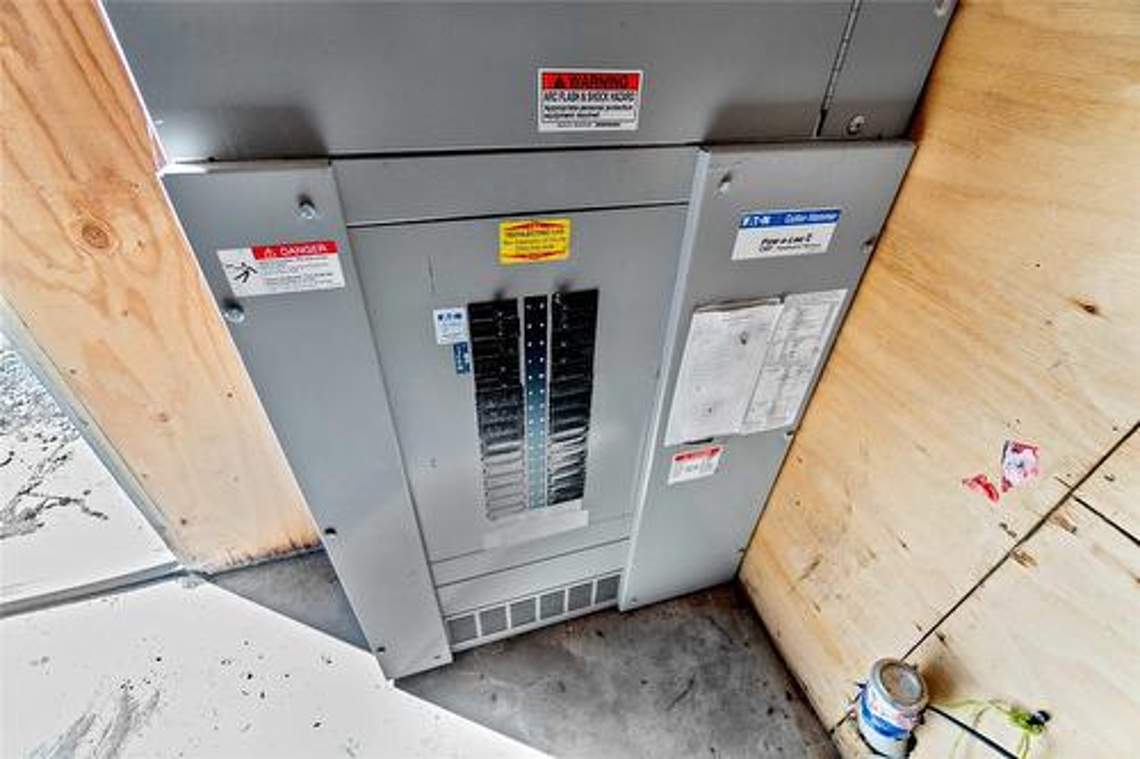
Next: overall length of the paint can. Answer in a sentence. The span of the paint can along its longest direction is 15.5 centimetres.
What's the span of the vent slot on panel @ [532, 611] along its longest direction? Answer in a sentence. The longest side of the vent slot on panel @ [532, 611] is approximately 39.1 centimetres.
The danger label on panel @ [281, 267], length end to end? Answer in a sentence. Lengthwise, the danger label on panel @ [281, 267] comes in at around 14.4 centimetres.
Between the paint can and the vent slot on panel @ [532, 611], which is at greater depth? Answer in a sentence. Between the vent slot on panel @ [532, 611] and the paint can, the one that lies farther from the camera is the vent slot on panel.
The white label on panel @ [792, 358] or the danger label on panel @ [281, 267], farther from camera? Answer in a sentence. In this photo, of the white label on panel @ [792, 358] and the danger label on panel @ [281, 267], the more distant one is the white label on panel.
